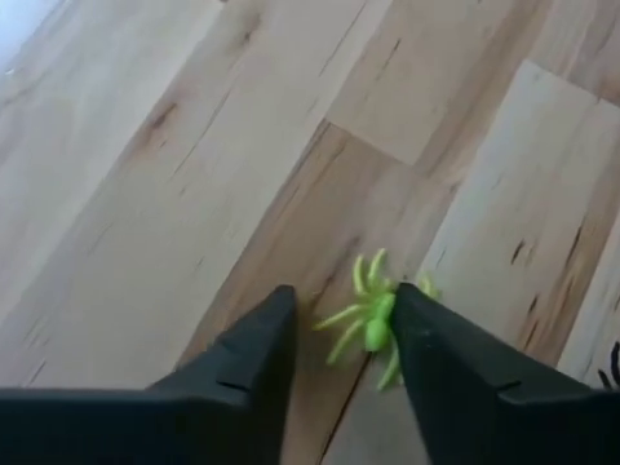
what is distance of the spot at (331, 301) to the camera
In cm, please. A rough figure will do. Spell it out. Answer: Nine centimetres.
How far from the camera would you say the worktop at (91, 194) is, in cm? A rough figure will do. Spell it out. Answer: Nine centimetres.
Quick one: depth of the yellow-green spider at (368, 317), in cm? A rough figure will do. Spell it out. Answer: Nine centimetres.
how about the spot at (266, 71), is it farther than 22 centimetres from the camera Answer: Nope.
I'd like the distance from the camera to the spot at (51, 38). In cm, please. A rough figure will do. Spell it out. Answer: Ten centimetres.
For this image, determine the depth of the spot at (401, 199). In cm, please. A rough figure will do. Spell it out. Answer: Nine centimetres.
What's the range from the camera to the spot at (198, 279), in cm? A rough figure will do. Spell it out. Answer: Eight centimetres.
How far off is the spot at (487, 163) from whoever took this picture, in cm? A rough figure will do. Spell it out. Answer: Nine centimetres.
